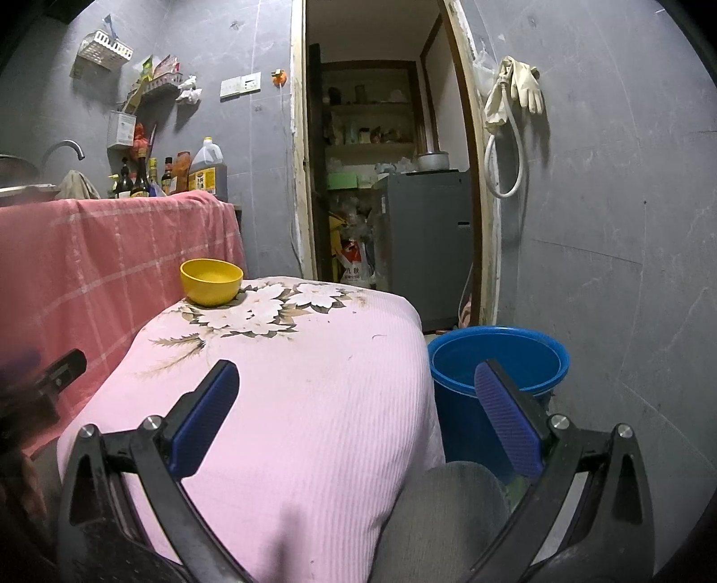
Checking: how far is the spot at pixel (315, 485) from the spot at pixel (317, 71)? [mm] 2172 mm
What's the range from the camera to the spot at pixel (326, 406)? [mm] 241 mm
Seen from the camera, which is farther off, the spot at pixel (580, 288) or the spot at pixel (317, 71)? The spot at pixel (317, 71)
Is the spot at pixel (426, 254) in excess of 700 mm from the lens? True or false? True
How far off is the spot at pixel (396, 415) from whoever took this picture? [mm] 248 mm
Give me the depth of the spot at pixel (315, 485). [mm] 155 mm
